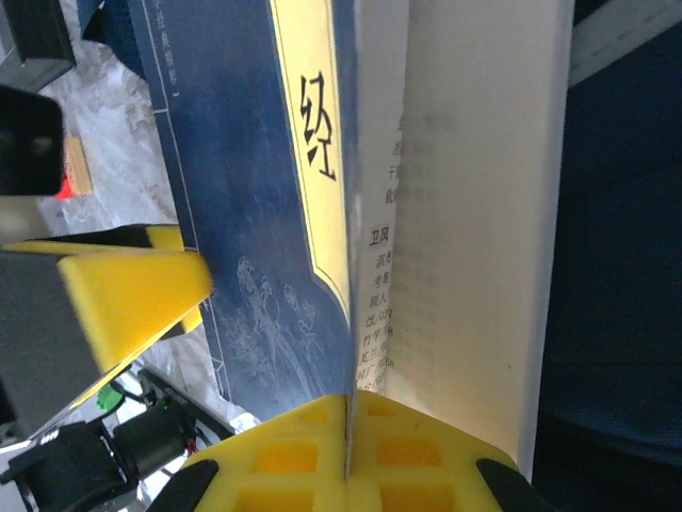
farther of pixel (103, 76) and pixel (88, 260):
pixel (103, 76)
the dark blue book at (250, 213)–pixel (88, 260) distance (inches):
1.9
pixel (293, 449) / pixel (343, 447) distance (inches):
0.4
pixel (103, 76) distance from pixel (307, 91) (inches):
14.2
